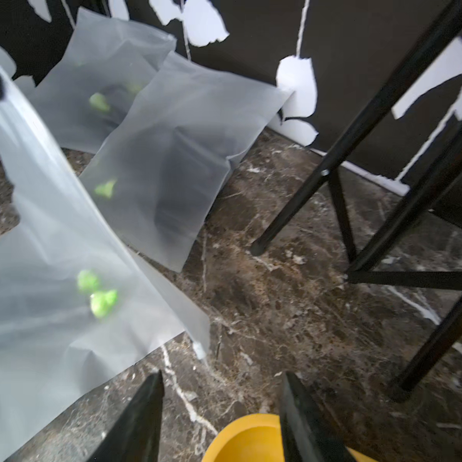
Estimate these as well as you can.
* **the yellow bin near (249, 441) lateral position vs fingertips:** Right 3 centimetres
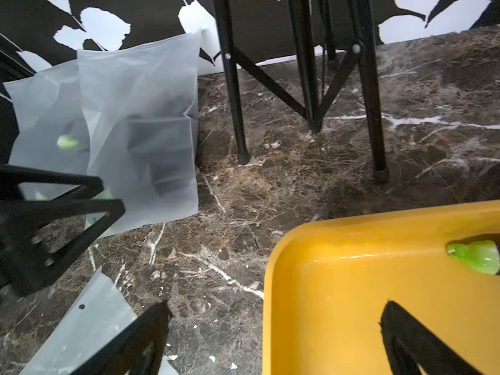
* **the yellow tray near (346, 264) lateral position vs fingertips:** Right 8 centimetres
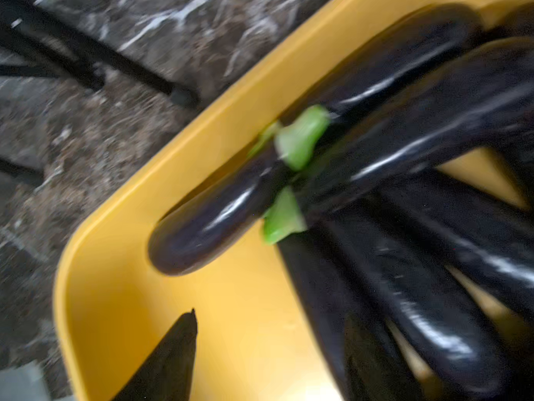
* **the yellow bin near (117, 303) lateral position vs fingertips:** Left 11 centimetres
